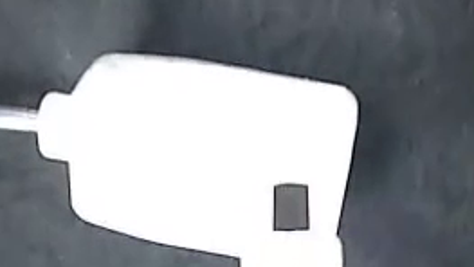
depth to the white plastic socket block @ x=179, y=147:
14.4 cm
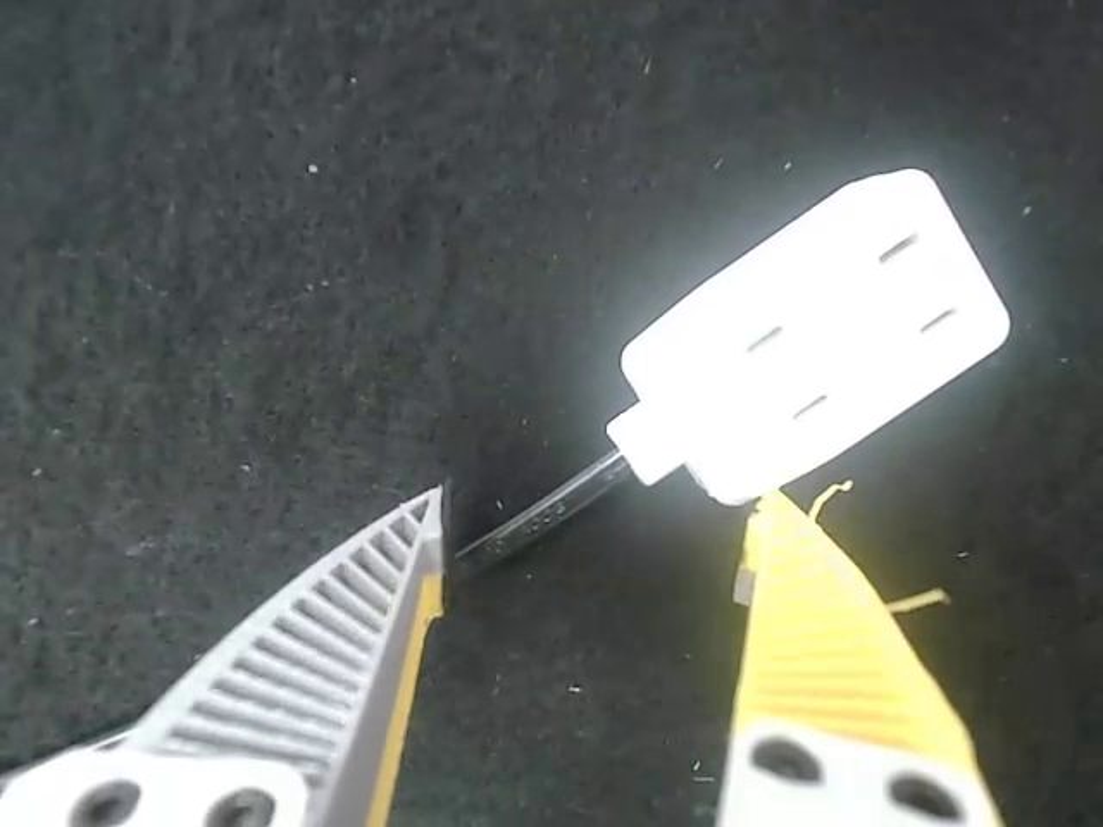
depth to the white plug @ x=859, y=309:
10.6 cm
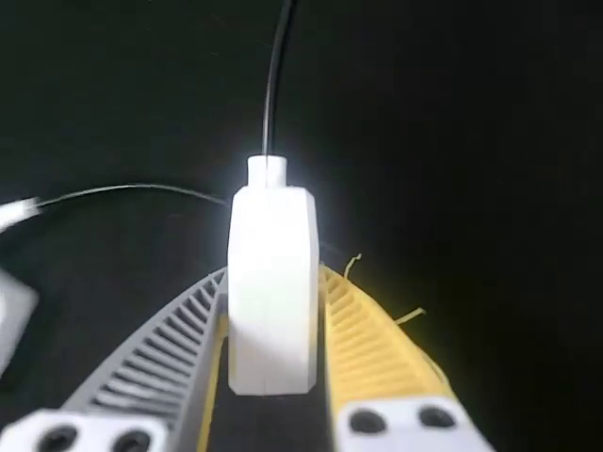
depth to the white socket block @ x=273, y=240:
11.0 cm
